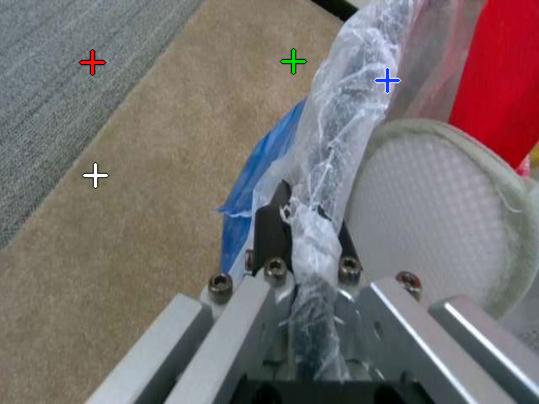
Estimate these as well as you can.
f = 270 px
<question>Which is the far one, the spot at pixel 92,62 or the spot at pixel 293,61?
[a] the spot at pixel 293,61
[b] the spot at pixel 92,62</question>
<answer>a</answer>
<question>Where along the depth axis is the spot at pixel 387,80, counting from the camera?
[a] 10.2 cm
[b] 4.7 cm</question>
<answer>a</answer>
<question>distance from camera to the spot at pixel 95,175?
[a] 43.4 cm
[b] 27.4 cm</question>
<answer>a</answer>
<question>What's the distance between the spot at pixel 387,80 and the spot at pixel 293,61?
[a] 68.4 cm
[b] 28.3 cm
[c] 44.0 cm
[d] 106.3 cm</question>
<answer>a</answer>
